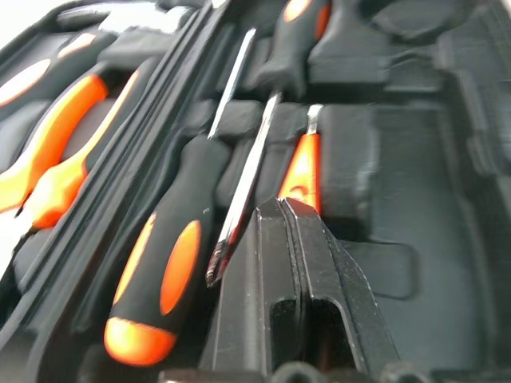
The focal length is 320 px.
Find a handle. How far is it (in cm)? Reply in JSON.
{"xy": [164, 271], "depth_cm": 9.8}
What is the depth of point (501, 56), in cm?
12.5
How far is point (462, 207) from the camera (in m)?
0.110
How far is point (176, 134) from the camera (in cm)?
13.5
